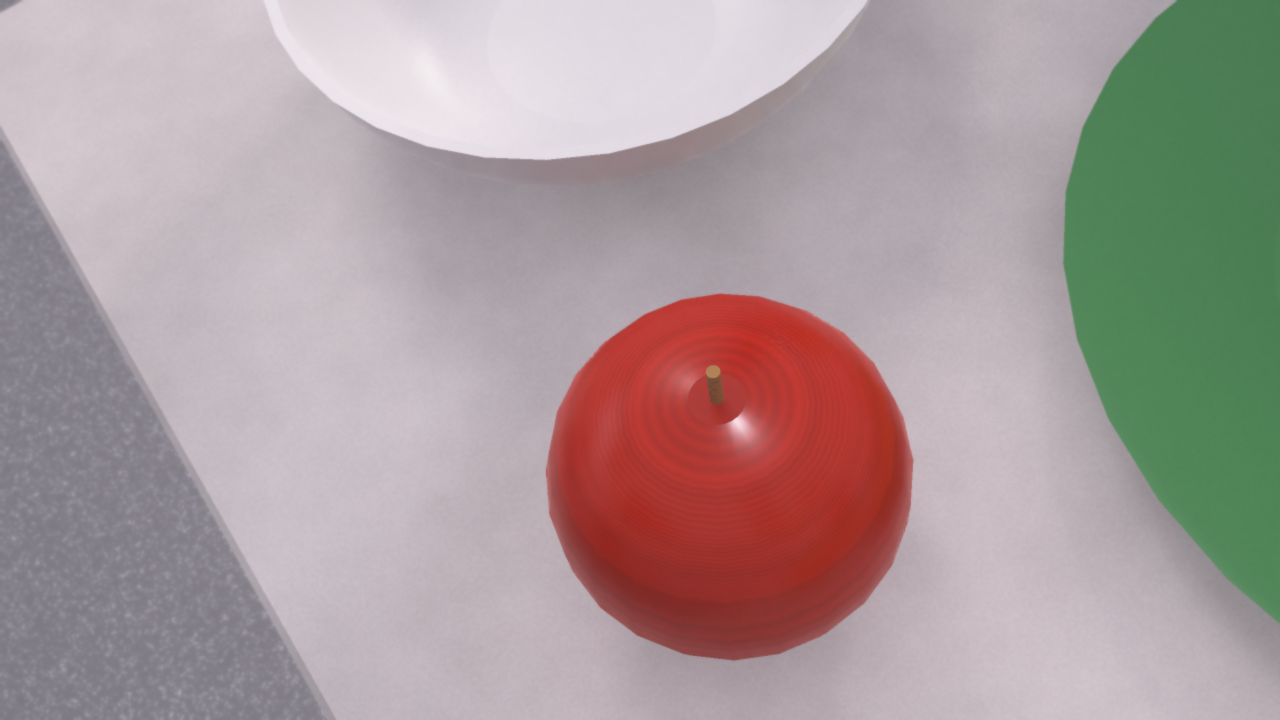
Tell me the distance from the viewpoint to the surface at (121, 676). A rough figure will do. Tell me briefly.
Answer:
Close to 95 centimeters.
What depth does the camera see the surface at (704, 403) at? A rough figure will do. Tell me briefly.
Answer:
The surface at (704, 403) sits about 23 centimeters away.
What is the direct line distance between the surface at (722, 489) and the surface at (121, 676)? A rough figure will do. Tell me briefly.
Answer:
Roughly 85 centimeters.
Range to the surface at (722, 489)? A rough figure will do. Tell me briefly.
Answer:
Estimated at 22 centimeters.
